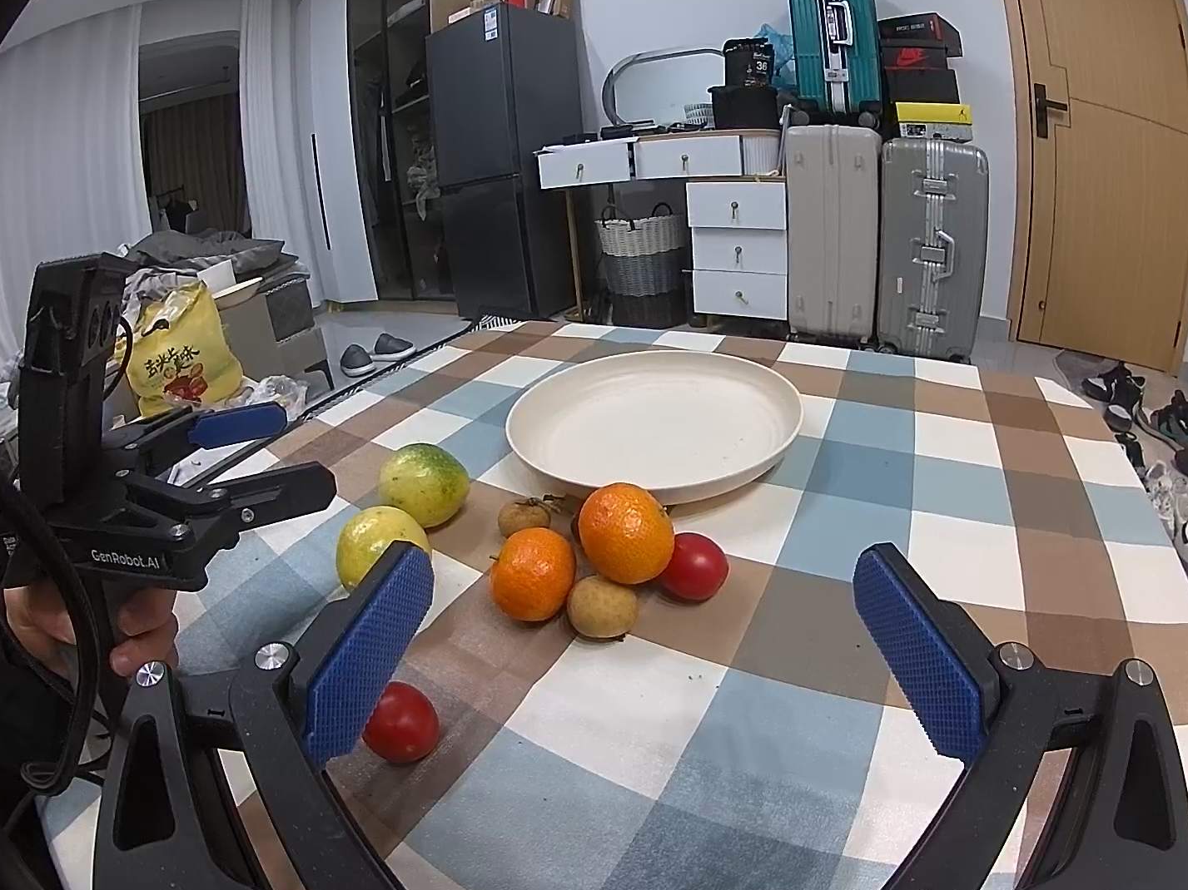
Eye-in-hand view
Q1. Give your best guess for how wide the orange located at (626, 531) is. In cm, please.
A1. roughly 4.2 centimetres

Q2. How far is the plate located at (686, 426) from me, looking through this camera in cm?
A2. roughly 42.7 centimetres

Q3. How far into the scene is the red fruit located at (695, 572), counting from the camera in cm?
A3. roughly 24.5 centimetres

